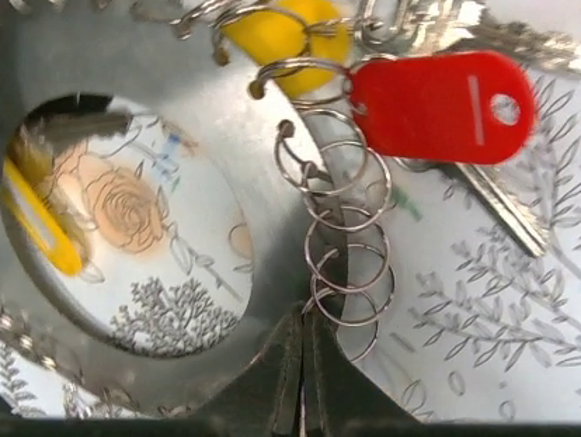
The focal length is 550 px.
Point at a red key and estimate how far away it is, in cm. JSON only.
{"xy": [428, 104], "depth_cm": 11.7}
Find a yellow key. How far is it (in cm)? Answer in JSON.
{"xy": [270, 37], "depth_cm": 13.5}
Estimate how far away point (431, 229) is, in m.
0.141
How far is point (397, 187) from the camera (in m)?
0.140
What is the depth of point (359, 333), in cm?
15.9
